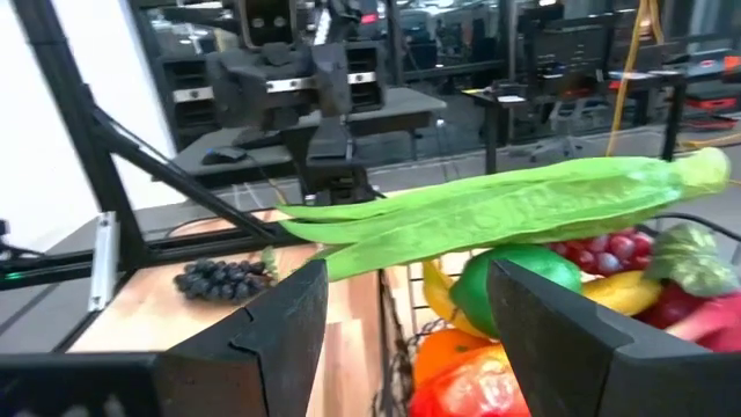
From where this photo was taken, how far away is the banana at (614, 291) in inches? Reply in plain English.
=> Looks like 10.5 in.
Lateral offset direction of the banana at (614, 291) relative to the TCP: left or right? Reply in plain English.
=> My answer: right.
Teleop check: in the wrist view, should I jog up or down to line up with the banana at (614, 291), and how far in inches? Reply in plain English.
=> 3.7 in down.
